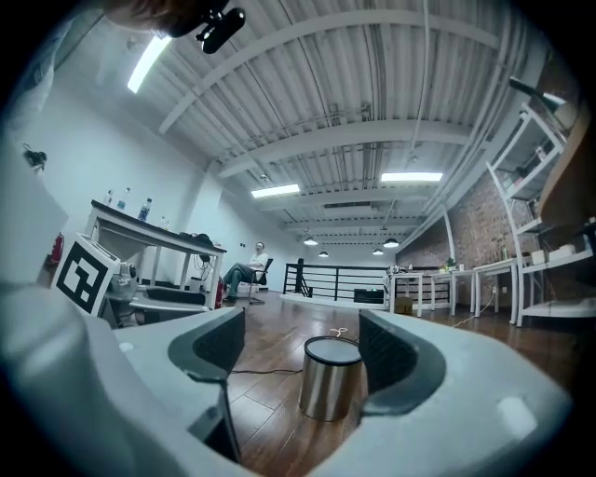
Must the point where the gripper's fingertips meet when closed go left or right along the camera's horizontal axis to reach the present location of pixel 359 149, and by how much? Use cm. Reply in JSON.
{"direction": "right", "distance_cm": 113.0}

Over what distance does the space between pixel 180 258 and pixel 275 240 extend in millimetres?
3547

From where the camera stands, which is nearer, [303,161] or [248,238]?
[303,161]

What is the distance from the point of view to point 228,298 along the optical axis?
7.125 feet

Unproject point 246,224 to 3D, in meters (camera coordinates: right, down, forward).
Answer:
(-1.631, -0.417, 4.012)

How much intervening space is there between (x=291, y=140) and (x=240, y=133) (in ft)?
3.280

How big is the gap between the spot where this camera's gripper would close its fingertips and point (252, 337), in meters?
1.271

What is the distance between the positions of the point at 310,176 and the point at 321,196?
0.732 metres

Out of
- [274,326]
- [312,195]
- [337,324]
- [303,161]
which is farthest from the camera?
[312,195]

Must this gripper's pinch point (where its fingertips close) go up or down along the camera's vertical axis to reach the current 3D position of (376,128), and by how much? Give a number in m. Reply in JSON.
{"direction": "up", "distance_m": 1.728}

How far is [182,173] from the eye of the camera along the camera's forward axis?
215.9cm

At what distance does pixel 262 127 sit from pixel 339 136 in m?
1.354

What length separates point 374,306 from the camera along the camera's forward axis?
9.277 ft

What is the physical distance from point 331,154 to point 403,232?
494.4cm

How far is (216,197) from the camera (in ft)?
9.347

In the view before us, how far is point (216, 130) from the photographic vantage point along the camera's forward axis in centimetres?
202.9

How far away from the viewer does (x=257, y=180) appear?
3412 millimetres

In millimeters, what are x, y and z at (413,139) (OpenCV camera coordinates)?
(1685, -1502, 1503)

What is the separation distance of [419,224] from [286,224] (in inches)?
205.77

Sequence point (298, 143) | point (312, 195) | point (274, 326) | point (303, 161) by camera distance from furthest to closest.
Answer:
point (312, 195), point (303, 161), point (298, 143), point (274, 326)

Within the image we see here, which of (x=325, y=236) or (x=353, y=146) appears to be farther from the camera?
(x=325, y=236)

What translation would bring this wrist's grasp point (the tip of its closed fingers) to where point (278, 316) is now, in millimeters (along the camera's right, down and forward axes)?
(-305, 1041, 1717)

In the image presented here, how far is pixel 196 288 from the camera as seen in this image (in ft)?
6.670

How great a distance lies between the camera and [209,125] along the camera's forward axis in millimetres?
1890

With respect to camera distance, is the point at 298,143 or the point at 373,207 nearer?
the point at 298,143

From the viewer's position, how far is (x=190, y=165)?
2.282 metres

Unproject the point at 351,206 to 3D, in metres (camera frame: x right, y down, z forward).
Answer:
(1.485, -0.959, 3.932)
